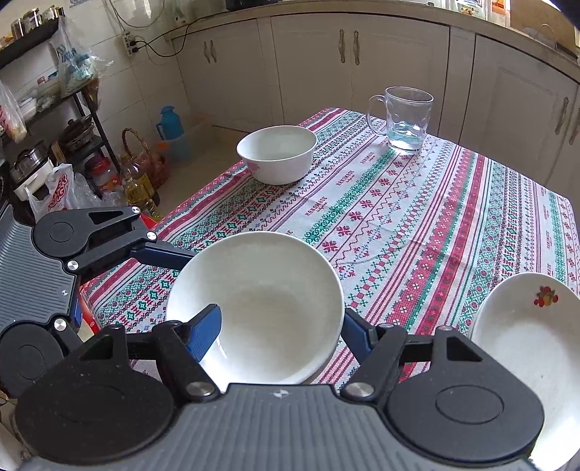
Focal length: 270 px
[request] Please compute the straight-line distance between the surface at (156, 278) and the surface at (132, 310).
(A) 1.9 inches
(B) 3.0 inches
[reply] (A) 1.9 inches
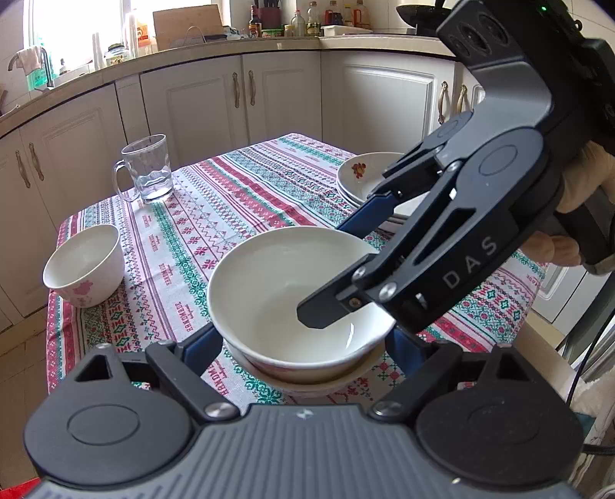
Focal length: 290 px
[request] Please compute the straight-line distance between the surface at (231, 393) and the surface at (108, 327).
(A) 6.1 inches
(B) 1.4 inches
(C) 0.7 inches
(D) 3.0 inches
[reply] (A) 6.1 inches
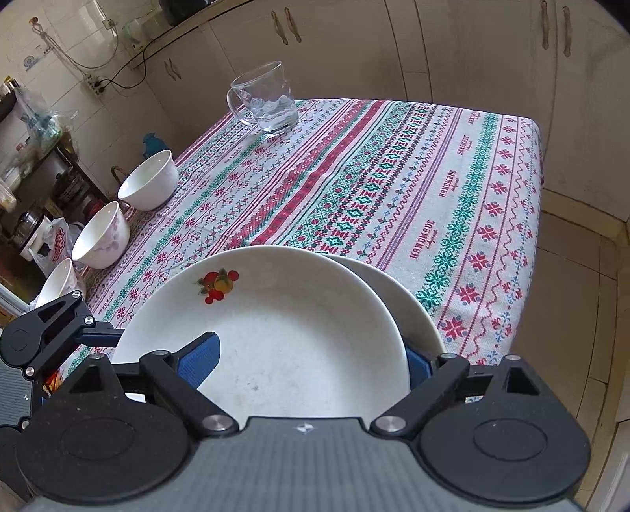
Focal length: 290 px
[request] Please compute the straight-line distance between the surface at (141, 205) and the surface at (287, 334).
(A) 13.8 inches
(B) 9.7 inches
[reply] (A) 13.8 inches
